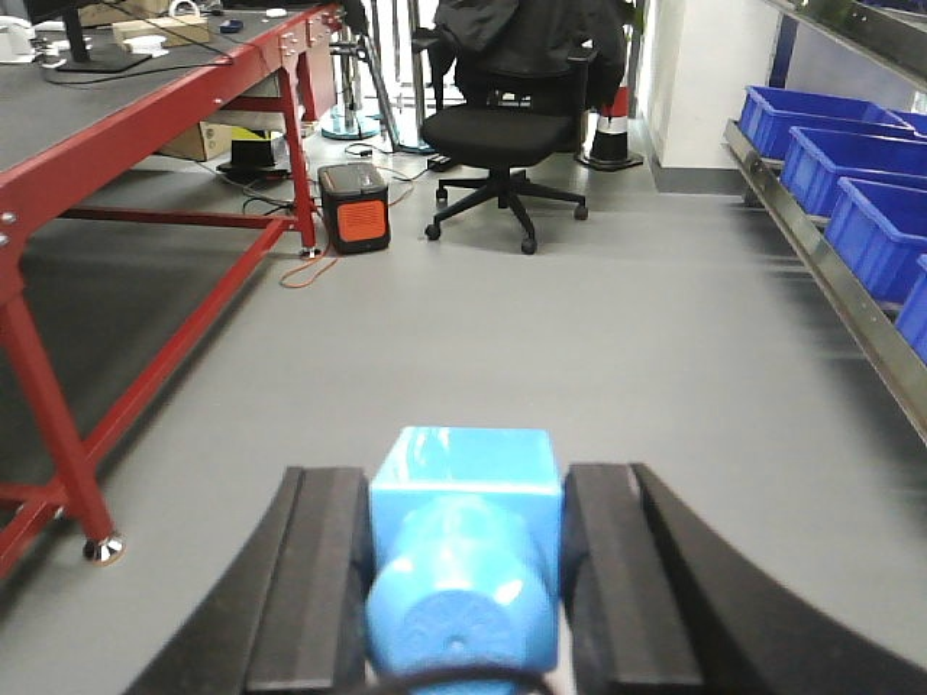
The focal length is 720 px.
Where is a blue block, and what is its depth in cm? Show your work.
Pixel: (465, 500)
Edge pixels: (376, 548), (558, 554)
Apparent size = sqrt((558 - 376)^2 + (554 - 548)^2) = 182 px
Physical size: about 2.6 cm
Distance from the camera = focal length * physical size / apparent size = 720 * 2.6 / 182 = 10.3 cm
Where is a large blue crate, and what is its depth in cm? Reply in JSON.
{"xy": [787, 104], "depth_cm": 251.1}
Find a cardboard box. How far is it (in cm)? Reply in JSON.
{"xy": [204, 148], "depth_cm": 331.9}
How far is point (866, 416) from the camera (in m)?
1.796
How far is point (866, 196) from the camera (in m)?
1.816
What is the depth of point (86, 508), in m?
1.406
